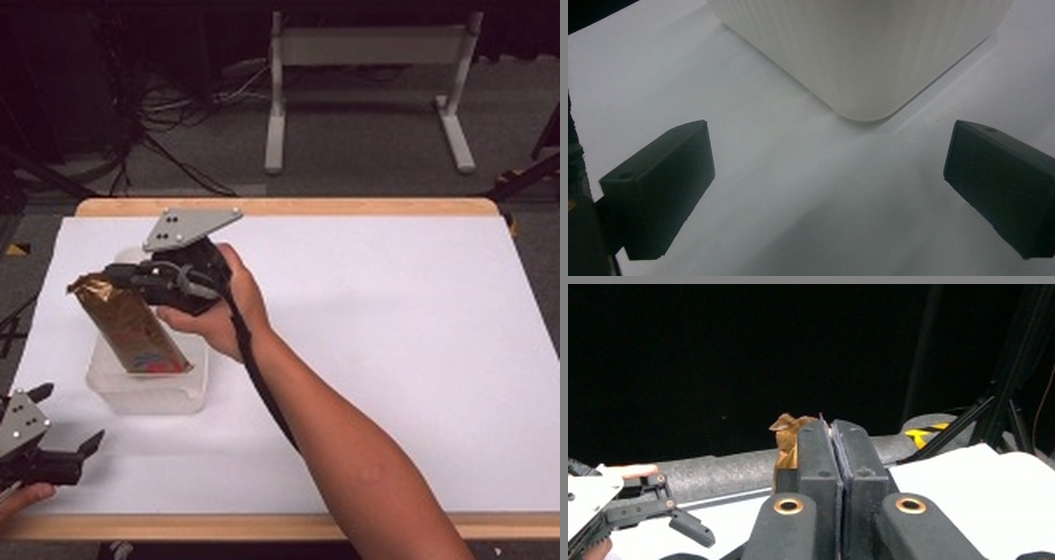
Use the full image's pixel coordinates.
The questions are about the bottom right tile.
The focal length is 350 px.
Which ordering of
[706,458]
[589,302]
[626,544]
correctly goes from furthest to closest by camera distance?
[706,458] > [589,302] > [626,544]

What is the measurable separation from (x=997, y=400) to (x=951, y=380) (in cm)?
17.8

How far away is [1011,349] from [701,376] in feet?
3.337

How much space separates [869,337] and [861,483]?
3.509 ft

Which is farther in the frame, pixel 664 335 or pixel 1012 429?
pixel 1012 429

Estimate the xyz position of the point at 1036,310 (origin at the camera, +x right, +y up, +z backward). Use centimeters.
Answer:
(69.0, 34.2, -109.0)

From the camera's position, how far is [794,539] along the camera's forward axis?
59mm

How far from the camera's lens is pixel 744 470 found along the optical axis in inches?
44.75

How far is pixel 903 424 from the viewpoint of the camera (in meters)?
1.368

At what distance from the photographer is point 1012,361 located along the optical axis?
120.3 centimetres

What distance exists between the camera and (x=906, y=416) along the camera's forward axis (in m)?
1.336

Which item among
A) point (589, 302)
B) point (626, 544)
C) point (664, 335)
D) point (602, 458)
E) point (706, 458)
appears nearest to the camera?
point (626, 544)

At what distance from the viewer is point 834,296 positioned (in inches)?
38.85

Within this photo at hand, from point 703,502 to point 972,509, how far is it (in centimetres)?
29.7

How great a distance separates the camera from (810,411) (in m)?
1.189

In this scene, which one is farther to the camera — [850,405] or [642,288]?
[850,405]

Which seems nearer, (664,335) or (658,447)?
(664,335)

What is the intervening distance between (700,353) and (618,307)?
0.737 ft

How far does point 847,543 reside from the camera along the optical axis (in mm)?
83

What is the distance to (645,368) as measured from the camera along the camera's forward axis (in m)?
0.936

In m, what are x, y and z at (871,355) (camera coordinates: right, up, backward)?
(0.193, 0.215, -1.137)

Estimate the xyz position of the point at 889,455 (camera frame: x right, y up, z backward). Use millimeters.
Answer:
(290, -124, -1320)

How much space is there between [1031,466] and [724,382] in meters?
0.810
